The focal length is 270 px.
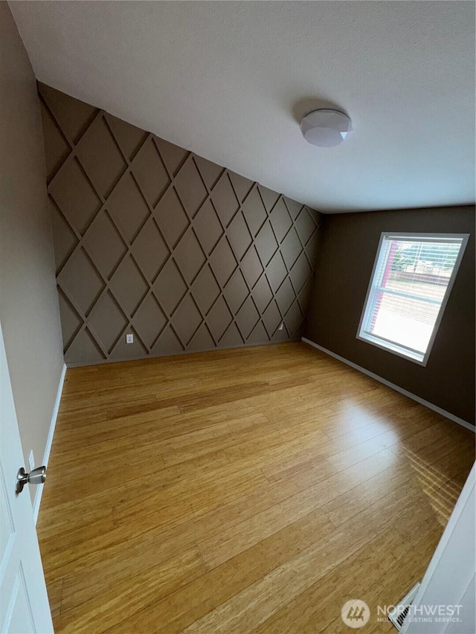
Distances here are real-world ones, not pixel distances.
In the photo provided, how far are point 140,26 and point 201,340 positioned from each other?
292 centimetres

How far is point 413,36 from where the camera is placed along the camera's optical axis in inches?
45.6

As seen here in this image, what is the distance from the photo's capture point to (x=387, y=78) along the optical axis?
1388 millimetres

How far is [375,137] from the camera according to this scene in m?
1.89

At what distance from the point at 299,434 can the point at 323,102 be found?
241 centimetres

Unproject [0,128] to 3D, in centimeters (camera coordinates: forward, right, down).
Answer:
(129, -113, -90)

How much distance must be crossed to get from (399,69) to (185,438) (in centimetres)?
259

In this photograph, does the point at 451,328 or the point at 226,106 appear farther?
the point at 451,328

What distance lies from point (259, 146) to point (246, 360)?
2.43m

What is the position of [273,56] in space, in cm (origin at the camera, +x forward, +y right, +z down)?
(146, 19, -141)

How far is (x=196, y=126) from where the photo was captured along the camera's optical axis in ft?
8.03

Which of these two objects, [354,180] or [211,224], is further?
[211,224]

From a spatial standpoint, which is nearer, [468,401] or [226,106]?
[226,106]

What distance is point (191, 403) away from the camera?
8.43 feet

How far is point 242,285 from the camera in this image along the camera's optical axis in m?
3.75

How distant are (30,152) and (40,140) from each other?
560mm

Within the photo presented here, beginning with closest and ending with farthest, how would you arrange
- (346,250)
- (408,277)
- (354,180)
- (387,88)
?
(387,88) < (354,180) < (408,277) < (346,250)

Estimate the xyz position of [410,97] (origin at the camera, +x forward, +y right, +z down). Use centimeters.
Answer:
(147, 93, -119)

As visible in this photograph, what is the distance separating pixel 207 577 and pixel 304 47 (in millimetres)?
2611

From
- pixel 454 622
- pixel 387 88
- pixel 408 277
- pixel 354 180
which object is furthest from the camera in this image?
pixel 408 277

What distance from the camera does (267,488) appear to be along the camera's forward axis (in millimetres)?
1763

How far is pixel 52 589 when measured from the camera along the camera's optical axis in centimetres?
117

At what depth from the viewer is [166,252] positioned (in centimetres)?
314
